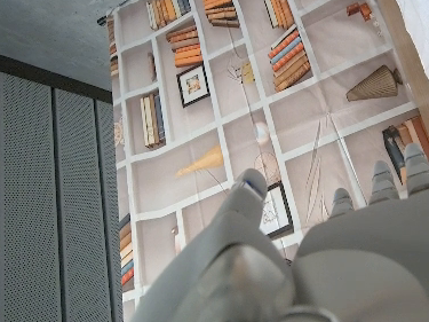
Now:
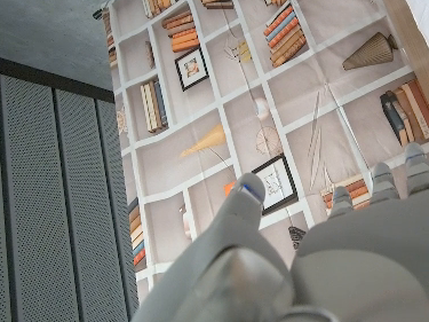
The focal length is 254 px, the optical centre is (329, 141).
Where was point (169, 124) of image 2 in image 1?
[167, 140]
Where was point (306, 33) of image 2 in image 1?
[310, 60]
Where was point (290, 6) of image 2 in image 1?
[296, 30]
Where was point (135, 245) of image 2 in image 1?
[124, 264]
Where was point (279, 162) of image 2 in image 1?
[277, 190]
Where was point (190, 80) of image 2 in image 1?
[191, 97]
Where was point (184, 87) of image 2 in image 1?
[184, 104]
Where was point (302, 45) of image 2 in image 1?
[306, 71]
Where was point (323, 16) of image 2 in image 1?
[329, 44]
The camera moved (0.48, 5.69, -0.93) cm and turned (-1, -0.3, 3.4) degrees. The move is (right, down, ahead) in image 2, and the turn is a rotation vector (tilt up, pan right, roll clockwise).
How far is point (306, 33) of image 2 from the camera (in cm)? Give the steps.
Match in image 1: (310, 60)
Lens distortion: small, but non-square pixels can throw off triangulation
Estimated depth ≈ 66.0 cm
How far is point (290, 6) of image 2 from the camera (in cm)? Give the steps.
Match in image 1: (296, 30)
Lens distortion: small, but non-square pixels can throw off triangulation
Estimated depth ≈ 68.9 cm
